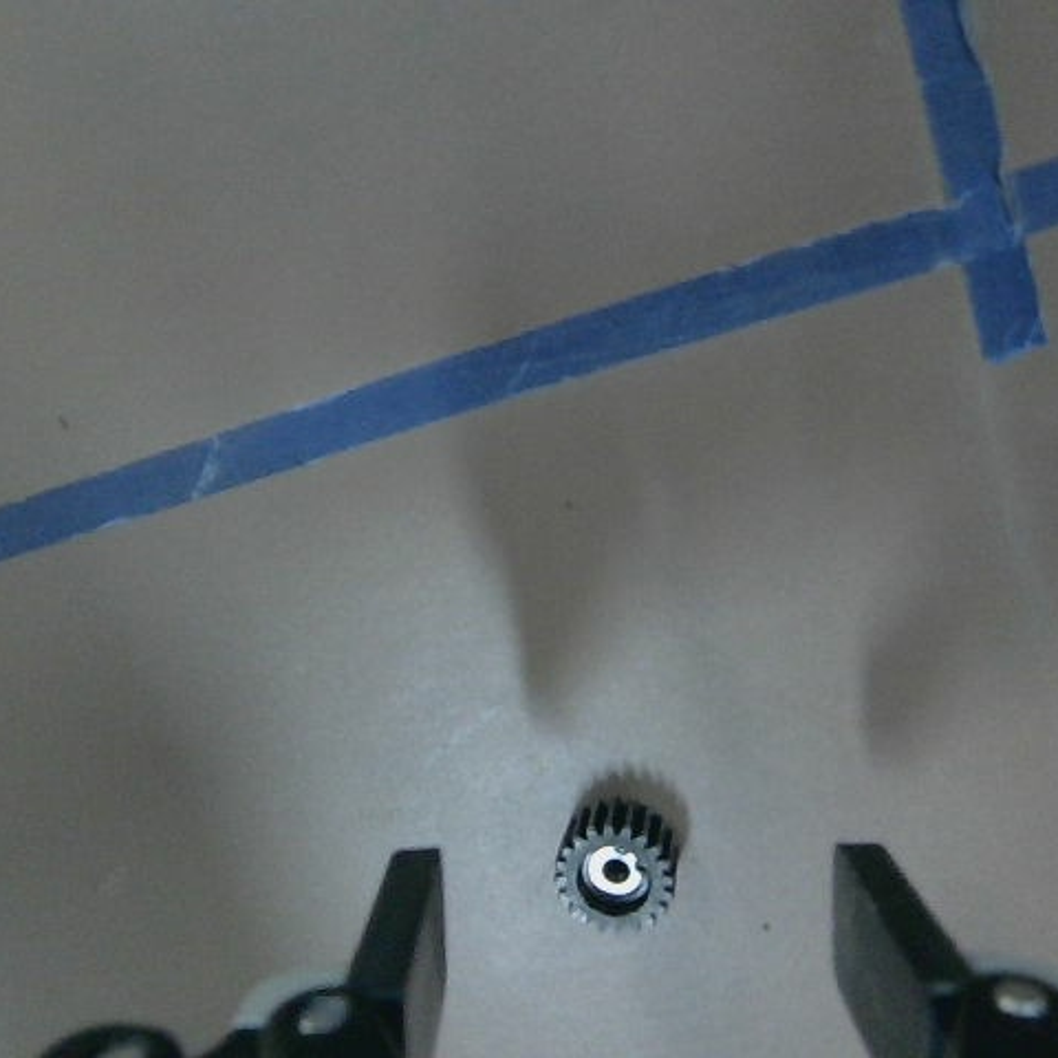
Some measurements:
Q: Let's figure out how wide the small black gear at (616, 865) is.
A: I'd put it at 2.2 cm.
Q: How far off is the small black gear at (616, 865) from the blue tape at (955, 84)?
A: The distance is about 14.3 cm.
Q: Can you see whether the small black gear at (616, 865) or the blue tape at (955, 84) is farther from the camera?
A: I think the small black gear.
